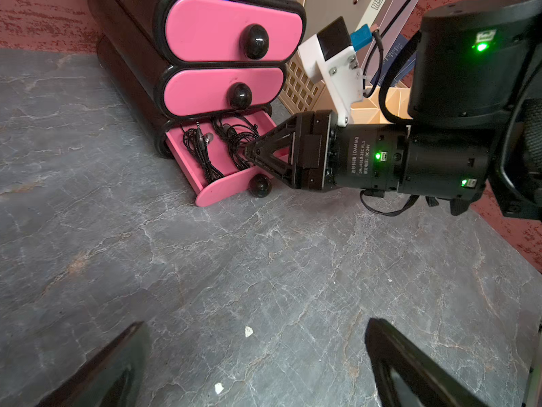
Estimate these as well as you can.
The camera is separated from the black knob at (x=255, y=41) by 0.231 meters.
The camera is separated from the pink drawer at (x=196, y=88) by 0.251 meters.
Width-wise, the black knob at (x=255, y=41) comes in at 0.029 meters.
